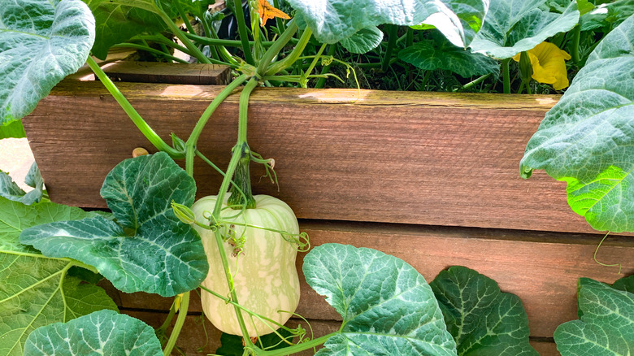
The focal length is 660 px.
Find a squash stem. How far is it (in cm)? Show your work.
Position in the image: (132, 111)
Edges: (86, 59), (173, 158)
Span in the image = √((173 − 86)² + (158 − 59)²) = 132 px
Actual span ≈ 16.9 cm
Depth = focal length × actual span / span in the image = 660 × 16.9 / 132 = 84.5 cm
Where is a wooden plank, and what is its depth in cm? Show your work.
Position in the image: (324, 151)
Edges: (28, 123), (564, 184)
Span in the image = √((564 − 28)² + (184 − 123)²) = 539 px
Actual span ≈ 75.0 cm
Depth = focal length × actual span / span in the image = 660 × 75.0 / 539 = 91.8 cm
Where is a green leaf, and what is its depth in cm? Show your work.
Position in the image: (135, 230)
Edges: (21, 241), (188, 225)
Span in the image = √((188 − 21)² + (241 − 225)²) = 168 px
Actual span ≈ 21.2 cm
Depth = focal length × actual span / span in the image = 660 × 21.2 / 168 = 83.3 cm
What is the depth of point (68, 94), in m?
0.902
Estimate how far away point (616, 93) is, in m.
0.730
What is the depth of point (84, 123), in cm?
91.9
